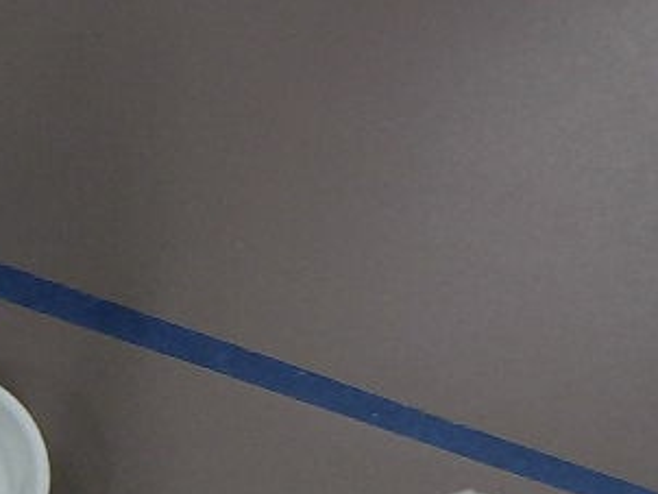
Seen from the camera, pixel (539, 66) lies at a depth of 14.4 inches.
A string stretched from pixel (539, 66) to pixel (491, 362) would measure 4.4 inches.
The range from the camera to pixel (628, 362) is 13.7 inches.
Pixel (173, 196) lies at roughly 12.9 inches from the camera.
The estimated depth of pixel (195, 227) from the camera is 12.9 inches.
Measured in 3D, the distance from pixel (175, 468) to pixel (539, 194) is 6.1 inches.
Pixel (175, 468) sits 12.2 inches from the camera.
